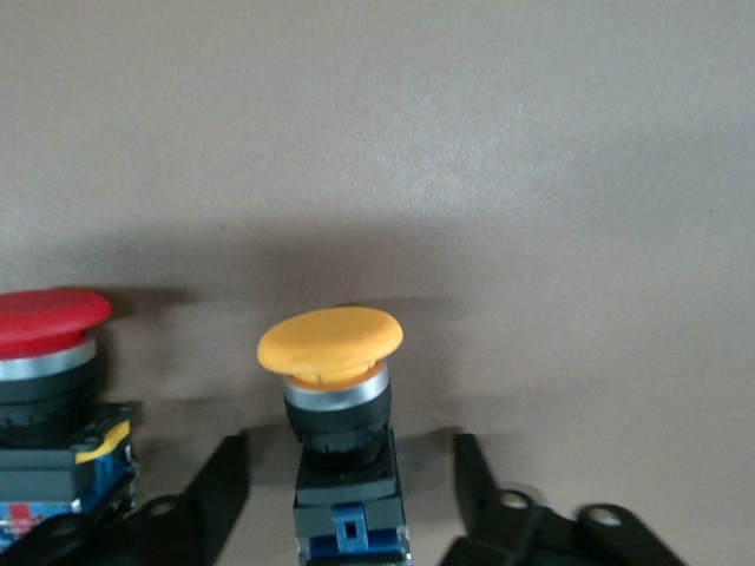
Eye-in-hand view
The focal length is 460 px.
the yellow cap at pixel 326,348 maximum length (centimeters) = 3.9
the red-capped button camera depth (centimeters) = 12.4
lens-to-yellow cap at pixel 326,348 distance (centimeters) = 11.6
